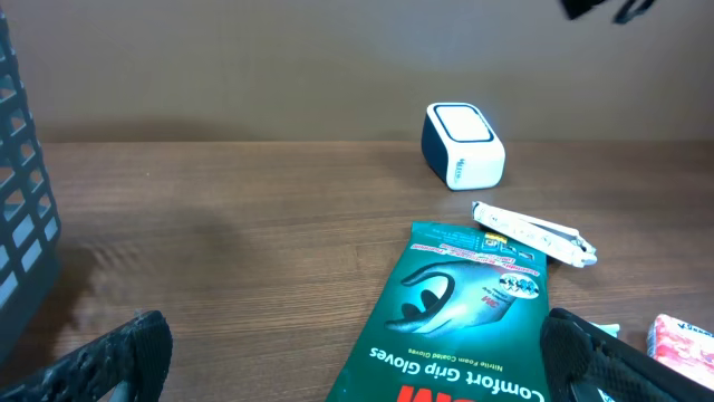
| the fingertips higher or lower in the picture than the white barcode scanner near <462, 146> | Lower. |
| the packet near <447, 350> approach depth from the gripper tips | 11 centimetres. |
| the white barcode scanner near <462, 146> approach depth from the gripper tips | 39 centimetres. |
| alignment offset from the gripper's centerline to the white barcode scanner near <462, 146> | 14 centimetres right, 7 centimetres down. |
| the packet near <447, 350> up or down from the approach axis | Down. |
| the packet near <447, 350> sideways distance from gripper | 6 centimetres right. |
